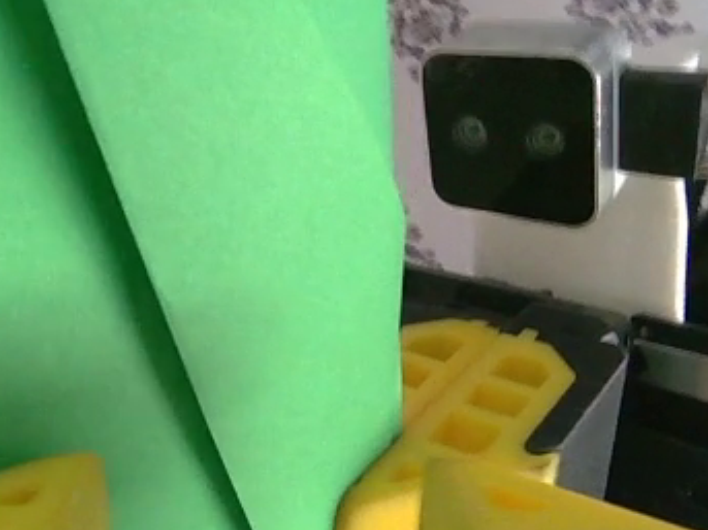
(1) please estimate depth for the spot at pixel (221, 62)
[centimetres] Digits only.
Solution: 9.4
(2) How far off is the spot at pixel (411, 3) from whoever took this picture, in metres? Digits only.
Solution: 0.687
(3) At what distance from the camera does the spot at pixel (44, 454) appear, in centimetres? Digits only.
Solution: 9.2
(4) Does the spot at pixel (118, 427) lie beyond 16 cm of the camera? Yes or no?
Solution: no
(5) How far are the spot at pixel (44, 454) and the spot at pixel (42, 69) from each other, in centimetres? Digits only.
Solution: 4.4
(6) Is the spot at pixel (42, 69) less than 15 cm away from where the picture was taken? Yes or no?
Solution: yes
